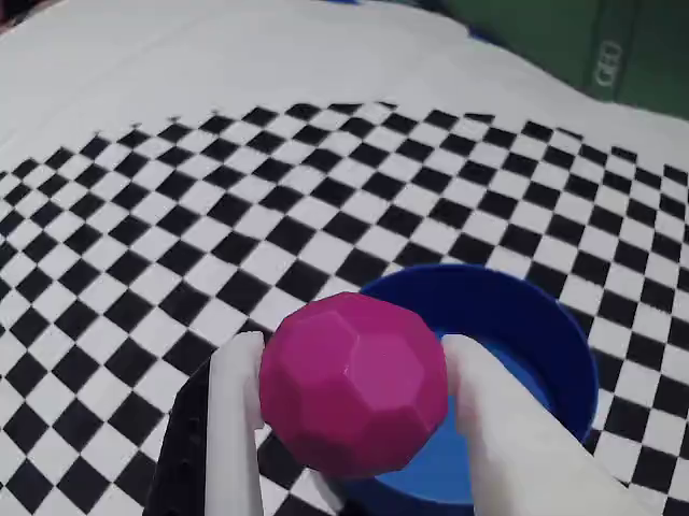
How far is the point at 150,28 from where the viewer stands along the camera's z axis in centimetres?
46.2

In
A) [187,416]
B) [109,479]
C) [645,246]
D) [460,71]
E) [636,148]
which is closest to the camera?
[187,416]

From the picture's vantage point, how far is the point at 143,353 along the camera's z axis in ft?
0.77

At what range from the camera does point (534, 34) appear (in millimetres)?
424

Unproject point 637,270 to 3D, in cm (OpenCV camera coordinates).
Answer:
(13.3, 0.9, 28.9)

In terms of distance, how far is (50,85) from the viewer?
0.39 meters

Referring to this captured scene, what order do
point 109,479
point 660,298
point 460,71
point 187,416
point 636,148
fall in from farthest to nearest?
point 460,71 > point 636,148 > point 660,298 > point 109,479 > point 187,416

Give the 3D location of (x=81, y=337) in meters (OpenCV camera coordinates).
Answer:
(-0.141, 0.038, 0.236)

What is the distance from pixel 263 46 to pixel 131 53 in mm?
118

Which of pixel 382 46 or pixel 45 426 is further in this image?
pixel 382 46

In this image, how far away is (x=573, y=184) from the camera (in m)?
0.33

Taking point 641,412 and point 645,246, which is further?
point 645,246

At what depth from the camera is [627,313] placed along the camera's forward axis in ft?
0.88

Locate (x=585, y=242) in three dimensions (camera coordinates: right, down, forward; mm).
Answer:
(105, -6, 300)

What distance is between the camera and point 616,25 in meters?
0.36

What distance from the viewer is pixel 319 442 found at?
3.90 inches

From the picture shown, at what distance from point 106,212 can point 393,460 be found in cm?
25.6

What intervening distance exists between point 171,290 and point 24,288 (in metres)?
0.09

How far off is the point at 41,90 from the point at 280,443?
0.37 m

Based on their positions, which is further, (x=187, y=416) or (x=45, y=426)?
(x=45, y=426)

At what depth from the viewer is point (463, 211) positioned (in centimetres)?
31.1

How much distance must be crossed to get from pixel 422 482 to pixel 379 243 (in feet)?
0.41

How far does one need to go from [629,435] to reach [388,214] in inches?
6.50
